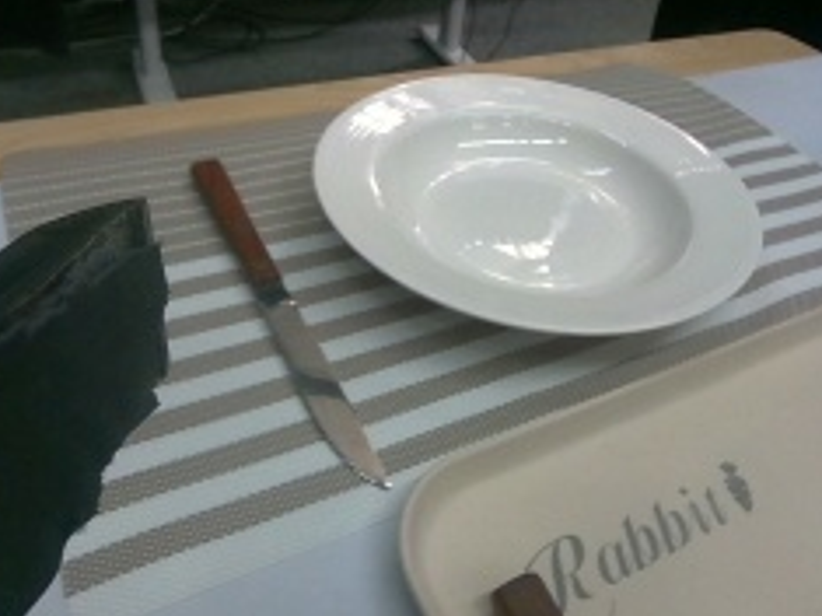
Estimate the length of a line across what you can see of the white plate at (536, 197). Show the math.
True size ≈ 20.6 cm
Edge pixels: (315, 149), (756, 260)
Size in pixels = sqrt((756 - 315)^2 + (260 - 149)^2) = 455 px
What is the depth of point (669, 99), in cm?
54.4
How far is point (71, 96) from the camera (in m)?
1.631
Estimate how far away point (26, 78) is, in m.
1.667
